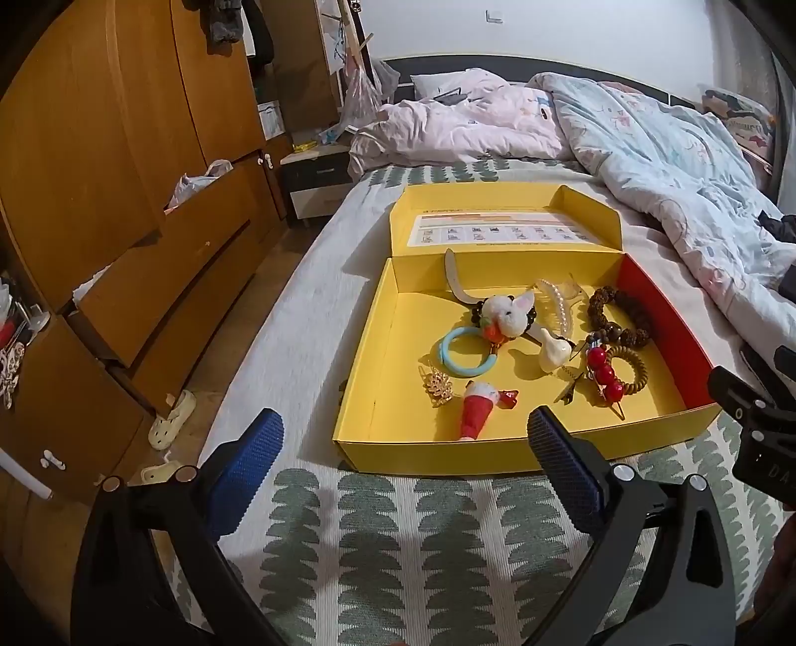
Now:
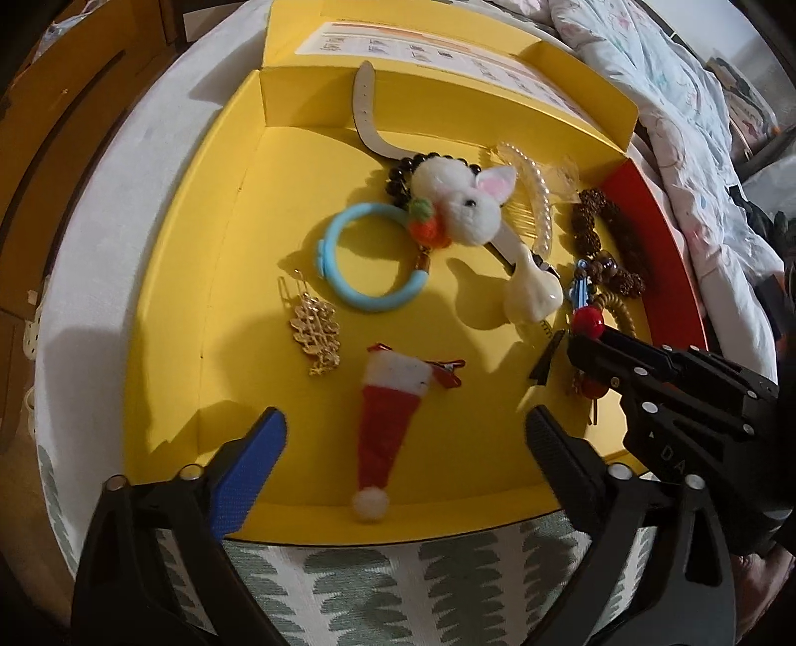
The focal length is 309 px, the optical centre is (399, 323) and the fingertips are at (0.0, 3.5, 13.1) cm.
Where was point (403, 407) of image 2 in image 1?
[483, 404]
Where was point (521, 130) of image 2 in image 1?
[547, 267]
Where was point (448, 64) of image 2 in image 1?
[496, 237]
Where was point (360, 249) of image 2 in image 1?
[461, 351]
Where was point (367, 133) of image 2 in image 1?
[457, 292]
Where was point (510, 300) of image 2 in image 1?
[541, 359]
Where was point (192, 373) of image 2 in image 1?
[369, 407]
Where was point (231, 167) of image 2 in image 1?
[385, 314]
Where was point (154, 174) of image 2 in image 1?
[334, 315]
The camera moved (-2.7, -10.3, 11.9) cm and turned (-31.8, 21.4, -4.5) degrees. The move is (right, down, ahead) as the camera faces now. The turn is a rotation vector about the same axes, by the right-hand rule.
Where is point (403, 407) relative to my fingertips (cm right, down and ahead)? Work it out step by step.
In image 1: (483, 404)
Lens distortion: small
With the camera's turn undone = (483, 404) rotated by (31.8, -21.4, 4.5) degrees = (363, 228)
Parallax in y = 228 − 407 = -179 px
Pixels from centre = 228 − 323 = -95 px
Depth = (focal length × move down − pixels from centre × move ahead) ÷ parallax = (309 × (-10.3) − (-95) × 11.9) ÷ (-179) = (-3182.7 − (-1130.5)) ÷ (-179) = -2052.2 ÷ (-179) = 11.5 cm
Right of the camera = (x − centre x) × depth ÷ focal length = (403 − 399) × 11.5 ÷ 309 = 0.1 cm
Down from the camera = (y − centre y) × depth ÷ focal length = (407 − 323) × 11.5 ÷ 309 = 3.1 cm
Offset = (right, down, depth) − fingertips = (0.1, 3.1, 11.5) − (0.0, 3.5, 13.1) = (0.1, -0.4, -1.6) cm
Between the fingers? yes
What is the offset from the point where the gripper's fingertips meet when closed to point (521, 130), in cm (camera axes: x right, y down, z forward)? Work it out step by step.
In image 1: (547, 267)
Lens distortion: too large to triangulate
Depth by eye ≈ 19.9 cm
Right of the camera ≈ 9.8 cm
Down from the camera ≈ -15.6 cm
Offset = (right, down, depth) − fingertips = (9.8, -15.6, 19.9) − (0.0, 3.5, 13.1) = (9.8, -19.1, 6.8) cm
Between the fingers? no
